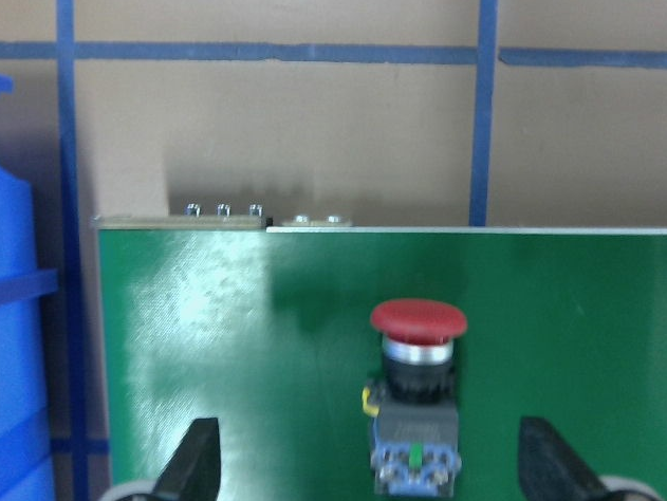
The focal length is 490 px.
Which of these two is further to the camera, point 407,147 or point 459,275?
point 407,147

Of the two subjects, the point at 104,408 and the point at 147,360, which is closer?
the point at 147,360

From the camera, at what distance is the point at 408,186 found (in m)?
0.285

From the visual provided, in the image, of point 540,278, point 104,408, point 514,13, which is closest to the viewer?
point 540,278

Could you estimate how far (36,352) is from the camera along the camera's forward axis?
11.31 inches

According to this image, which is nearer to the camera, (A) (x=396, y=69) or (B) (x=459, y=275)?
(B) (x=459, y=275)

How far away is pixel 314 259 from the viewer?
22.2 centimetres

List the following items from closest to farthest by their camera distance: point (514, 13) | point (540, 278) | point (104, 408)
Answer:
point (540, 278), point (514, 13), point (104, 408)

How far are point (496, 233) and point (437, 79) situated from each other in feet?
0.357

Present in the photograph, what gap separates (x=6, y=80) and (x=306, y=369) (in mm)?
208

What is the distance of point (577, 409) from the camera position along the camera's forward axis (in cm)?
22.5

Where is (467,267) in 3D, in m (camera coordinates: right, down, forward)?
(0.060, 0.008, 0.220)

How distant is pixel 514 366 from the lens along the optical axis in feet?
0.736

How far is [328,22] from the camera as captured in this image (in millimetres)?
278

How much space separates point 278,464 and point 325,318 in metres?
0.074

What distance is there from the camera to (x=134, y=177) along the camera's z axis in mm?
288

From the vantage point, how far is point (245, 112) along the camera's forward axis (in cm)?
28.3

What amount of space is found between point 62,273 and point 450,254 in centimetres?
22.9

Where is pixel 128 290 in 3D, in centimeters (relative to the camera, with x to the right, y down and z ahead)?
(-9.4, 1.8, 22.5)

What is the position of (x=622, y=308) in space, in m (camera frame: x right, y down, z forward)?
(0.130, 0.026, 0.221)

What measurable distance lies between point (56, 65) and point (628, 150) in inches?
13.10

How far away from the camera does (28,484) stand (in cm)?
28.0

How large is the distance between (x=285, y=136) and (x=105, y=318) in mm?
137
